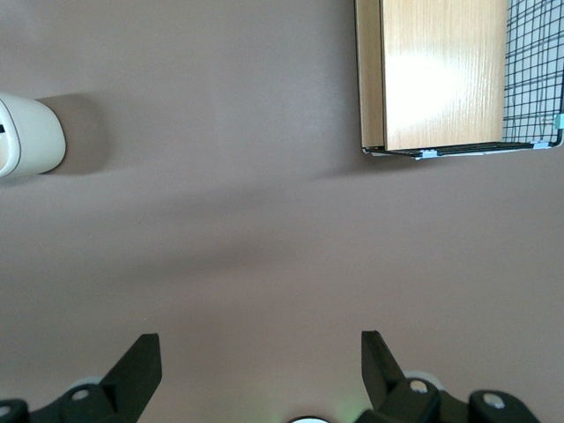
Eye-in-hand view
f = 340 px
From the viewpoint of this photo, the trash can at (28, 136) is 20 inches away.
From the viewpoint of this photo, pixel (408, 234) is 25 inches away.
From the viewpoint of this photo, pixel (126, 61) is 23 inches away.
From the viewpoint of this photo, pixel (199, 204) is 25 inches away.
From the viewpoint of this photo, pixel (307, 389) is 28 inches away.
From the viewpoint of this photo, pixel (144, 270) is 26 inches away.
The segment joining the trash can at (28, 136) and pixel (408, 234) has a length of 26 inches.
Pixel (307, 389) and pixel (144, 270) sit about 16 inches from each other.
